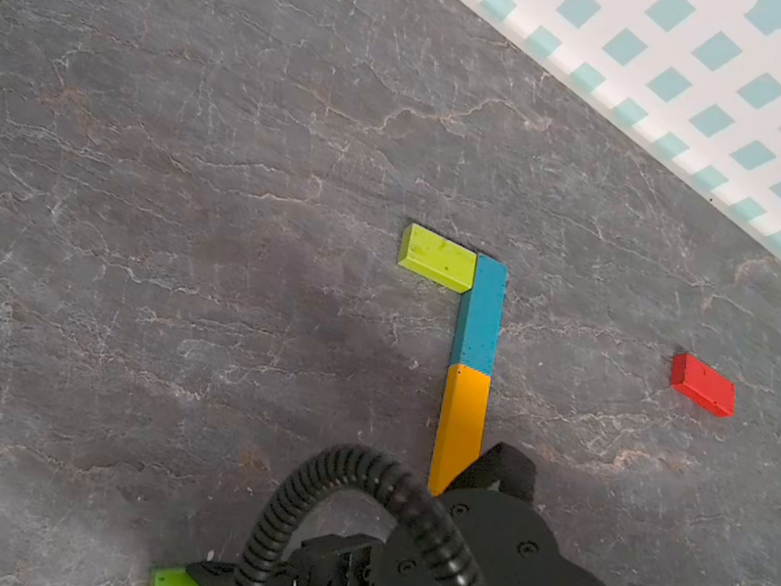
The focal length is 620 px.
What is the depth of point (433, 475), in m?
0.432
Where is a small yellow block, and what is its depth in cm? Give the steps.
Pixel: (437, 258)
Opposite edges: (401, 241), (473, 276)
Apparent size = √((473 - 401)² + (276 - 241)²) = 80 px
Actual size ≈ 6.4 cm
Depth = focal length × actual size / apparent size = 620 × 6.4 / 80 = 49.6 cm
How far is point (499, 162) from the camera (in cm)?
54.7
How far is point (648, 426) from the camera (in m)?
0.531
